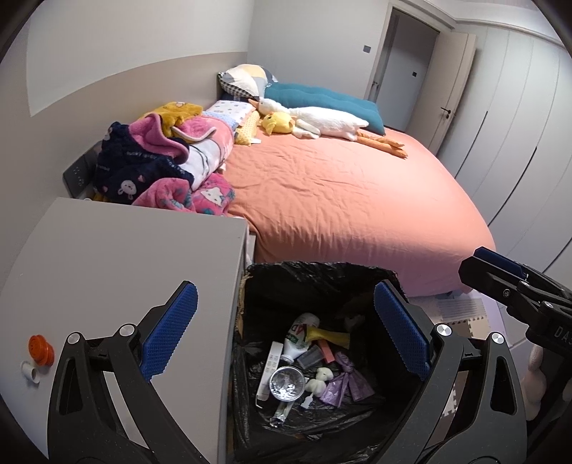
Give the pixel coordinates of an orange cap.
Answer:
[41,350]

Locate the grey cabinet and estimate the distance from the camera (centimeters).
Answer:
[125, 257], 25.7 centimeters

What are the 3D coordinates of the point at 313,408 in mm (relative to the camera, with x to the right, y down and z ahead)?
(59, 414, 369)

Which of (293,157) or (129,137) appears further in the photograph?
(293,157)

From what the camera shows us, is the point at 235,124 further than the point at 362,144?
No

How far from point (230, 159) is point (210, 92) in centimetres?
72.5

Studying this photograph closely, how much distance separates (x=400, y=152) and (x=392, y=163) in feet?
0.639

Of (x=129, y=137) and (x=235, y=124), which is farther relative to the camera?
(x=235, y=124)

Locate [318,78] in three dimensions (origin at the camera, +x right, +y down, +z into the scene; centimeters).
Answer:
(38.0, -181.2, 222.3)

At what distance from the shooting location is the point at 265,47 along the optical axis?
1.934m

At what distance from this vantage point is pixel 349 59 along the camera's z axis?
2028mm

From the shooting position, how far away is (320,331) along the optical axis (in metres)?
0.476

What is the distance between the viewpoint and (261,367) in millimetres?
425

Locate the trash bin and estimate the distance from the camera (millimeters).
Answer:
(322, 275), 426 millimeters

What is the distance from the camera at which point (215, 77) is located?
4.115ft

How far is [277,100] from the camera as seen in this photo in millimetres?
1504

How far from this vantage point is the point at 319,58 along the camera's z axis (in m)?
2.038

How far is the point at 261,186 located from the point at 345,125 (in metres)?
0.843

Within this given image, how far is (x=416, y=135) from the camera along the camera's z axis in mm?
2463

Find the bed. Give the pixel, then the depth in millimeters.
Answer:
(358, 203), 914 millimeters

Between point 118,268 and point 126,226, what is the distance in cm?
8.3
